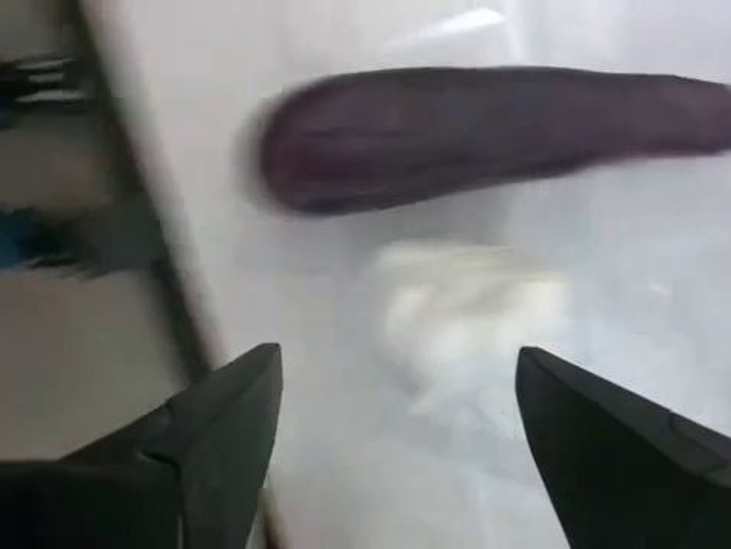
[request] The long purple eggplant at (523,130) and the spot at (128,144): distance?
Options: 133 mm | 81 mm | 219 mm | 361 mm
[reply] 133 mm
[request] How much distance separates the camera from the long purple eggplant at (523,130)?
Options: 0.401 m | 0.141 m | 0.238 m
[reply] 0.141 m
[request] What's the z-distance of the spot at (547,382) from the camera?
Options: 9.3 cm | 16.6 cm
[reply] 9.3 cm
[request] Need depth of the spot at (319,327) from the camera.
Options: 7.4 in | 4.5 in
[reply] 7.4 in
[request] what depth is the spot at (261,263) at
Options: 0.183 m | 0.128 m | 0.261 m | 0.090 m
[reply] 0.183 m
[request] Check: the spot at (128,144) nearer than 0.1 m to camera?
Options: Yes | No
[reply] No
